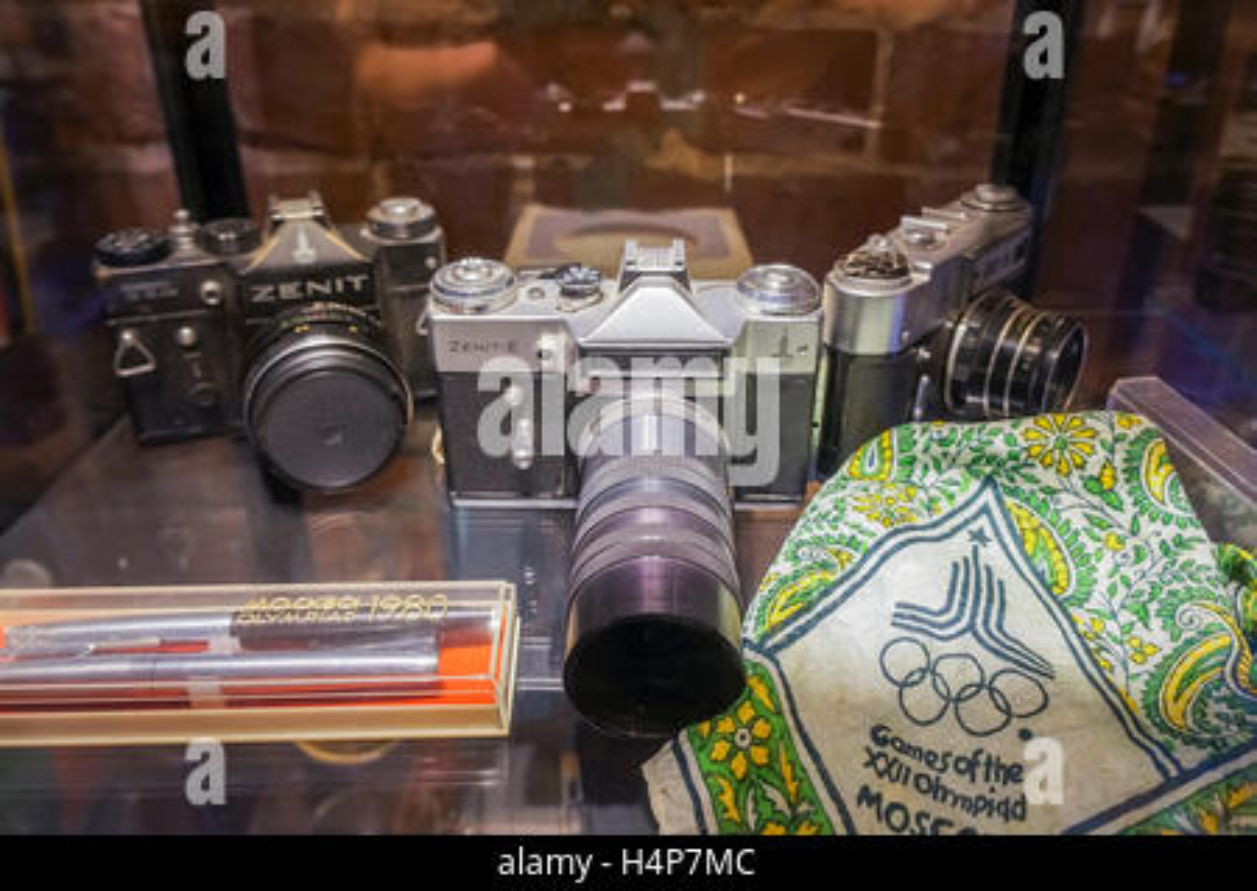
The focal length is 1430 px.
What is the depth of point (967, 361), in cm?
56.7
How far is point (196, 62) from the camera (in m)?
0.64
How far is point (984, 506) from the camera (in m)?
0.51
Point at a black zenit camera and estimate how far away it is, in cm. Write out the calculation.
Pixel: (277, 333)
Opposite edges: (107, 319), (425, 344)
Span in the image = sqrt((425 - 107)^2 + (344 - 319)^2) = 319 px
True span: about 13.1 cm
Distance = focal length * true span / span in the image = 1430 * 13.1 / 319 = 58.7 cm
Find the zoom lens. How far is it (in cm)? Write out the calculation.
Pixel: (652, 571)
Opposite edges: (652, 735), (655, 395)
Span in the image = sqrt((655 - 652)^2 + (735 - 395)^2) = 340 px
True span: about 10.6 cm
Distance = focal length * true span / span in the image = 1430 * 10.6 / 340 = 44.6 cm
